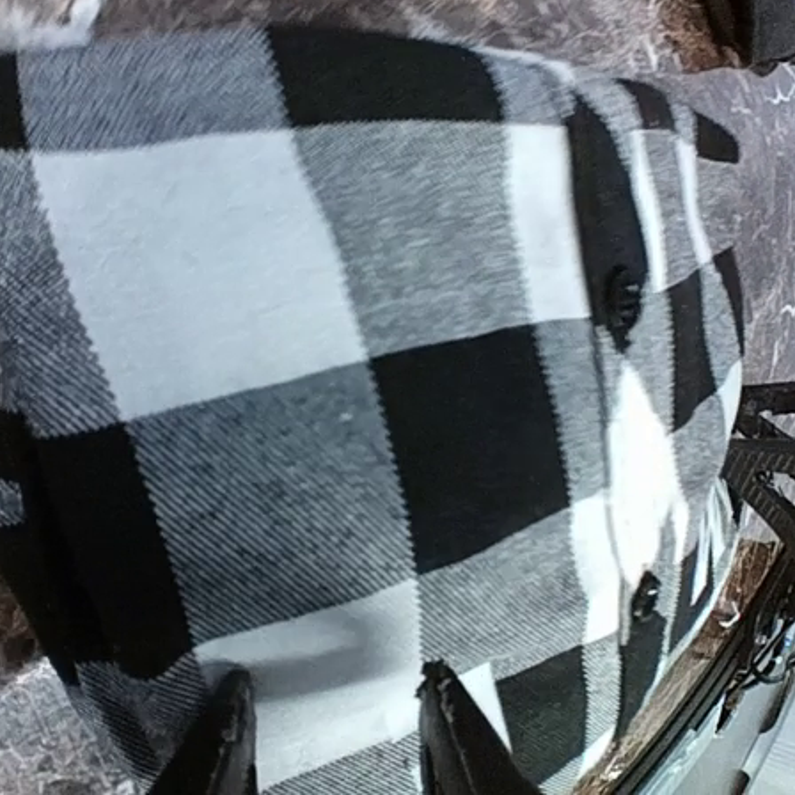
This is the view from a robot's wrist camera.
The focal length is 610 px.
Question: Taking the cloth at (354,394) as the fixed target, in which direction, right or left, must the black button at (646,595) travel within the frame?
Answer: left

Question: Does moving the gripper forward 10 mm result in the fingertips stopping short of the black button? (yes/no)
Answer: yes

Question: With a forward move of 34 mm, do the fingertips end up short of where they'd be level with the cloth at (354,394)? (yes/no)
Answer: no

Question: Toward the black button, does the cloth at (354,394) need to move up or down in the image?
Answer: down

